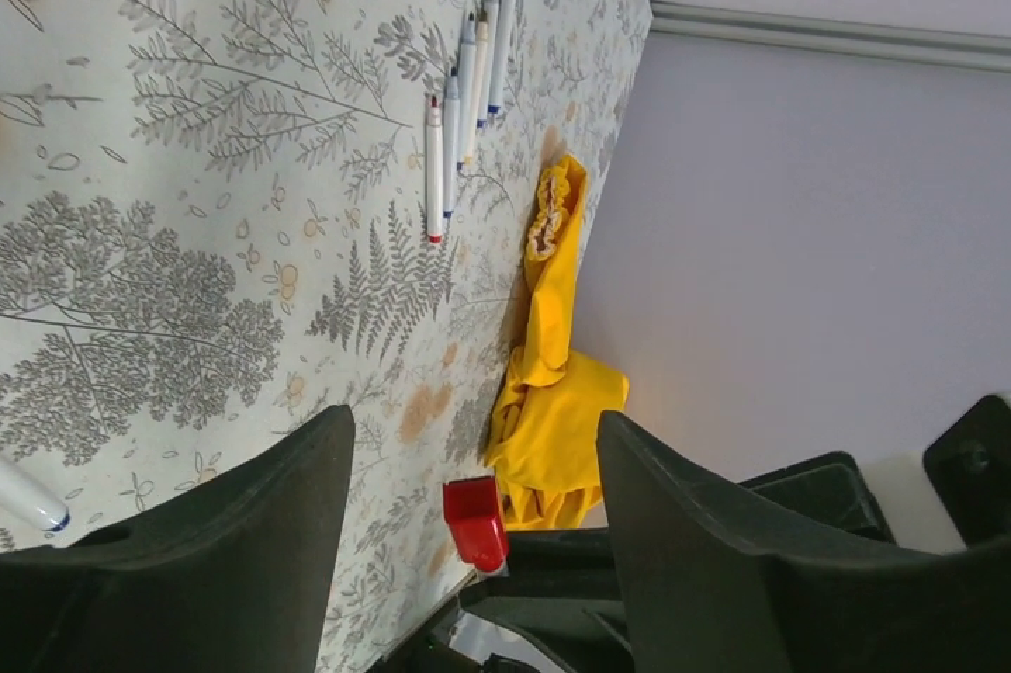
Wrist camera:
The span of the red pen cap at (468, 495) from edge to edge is 1.3 centimeters.
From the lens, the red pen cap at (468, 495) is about 14.7 centimeters away.
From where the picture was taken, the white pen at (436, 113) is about 33.5 centimeters away.
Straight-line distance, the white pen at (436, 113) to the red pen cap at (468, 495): 25.1 centimeters.
